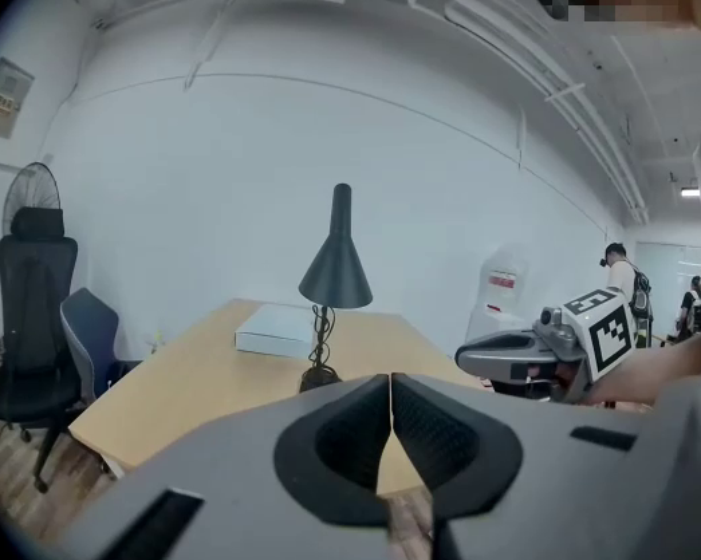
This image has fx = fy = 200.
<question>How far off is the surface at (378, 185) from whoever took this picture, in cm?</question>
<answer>Estimated at 112.9cm.</answer>
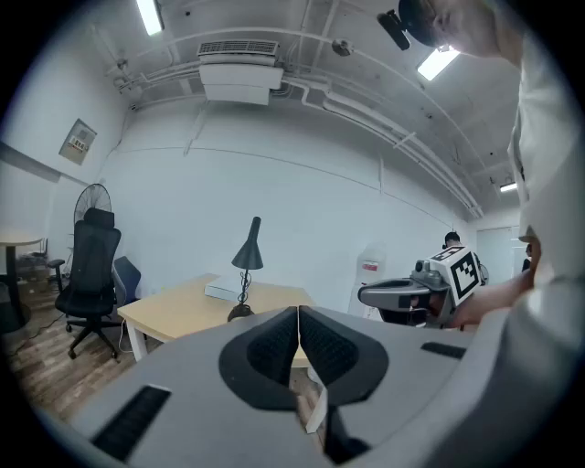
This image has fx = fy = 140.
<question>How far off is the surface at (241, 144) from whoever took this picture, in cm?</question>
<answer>Estimated at 144.7cm.</answer>
